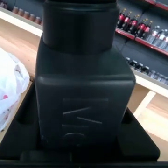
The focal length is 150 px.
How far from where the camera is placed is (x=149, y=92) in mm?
459

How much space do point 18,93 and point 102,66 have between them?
306 mm

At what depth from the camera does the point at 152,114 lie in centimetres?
58.5

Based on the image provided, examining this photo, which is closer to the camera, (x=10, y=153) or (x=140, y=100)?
(x=10, y=153)

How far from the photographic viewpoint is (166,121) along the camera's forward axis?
589 millimetres

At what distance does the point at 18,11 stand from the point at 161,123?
183.5 centimetres

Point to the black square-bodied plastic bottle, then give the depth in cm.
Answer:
(82, 93), 5.7 cm

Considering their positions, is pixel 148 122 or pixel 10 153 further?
pixel 148 122

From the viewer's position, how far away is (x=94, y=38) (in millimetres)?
62

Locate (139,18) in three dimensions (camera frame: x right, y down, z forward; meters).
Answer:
(0.646, -0.772, 1.937)

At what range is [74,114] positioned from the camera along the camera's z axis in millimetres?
63

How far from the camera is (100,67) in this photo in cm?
6.0

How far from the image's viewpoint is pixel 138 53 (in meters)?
1.973

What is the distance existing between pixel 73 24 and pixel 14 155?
0.191 feet

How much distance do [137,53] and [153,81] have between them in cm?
159.9

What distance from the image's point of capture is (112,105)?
0.207ft

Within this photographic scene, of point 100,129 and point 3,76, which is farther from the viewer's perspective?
point 3,76

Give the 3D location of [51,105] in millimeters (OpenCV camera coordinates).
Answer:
(-13, 8, 59)
